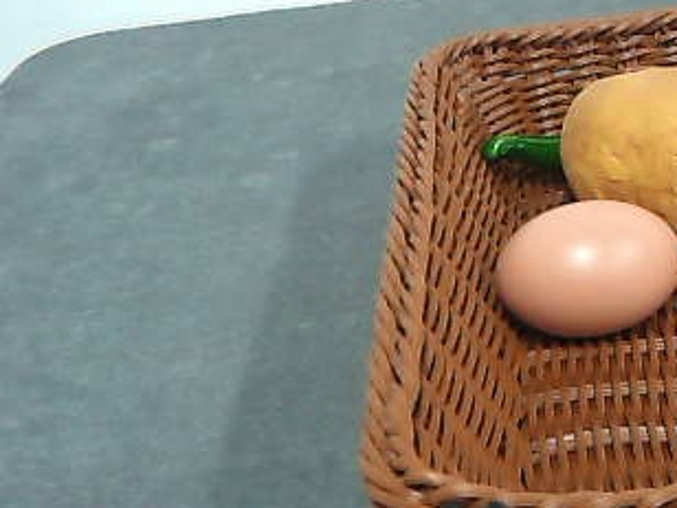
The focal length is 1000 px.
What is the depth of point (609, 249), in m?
0.309
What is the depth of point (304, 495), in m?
0.299
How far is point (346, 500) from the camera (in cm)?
29.6
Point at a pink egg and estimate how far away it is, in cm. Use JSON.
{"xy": [585, 269], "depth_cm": 30.7}
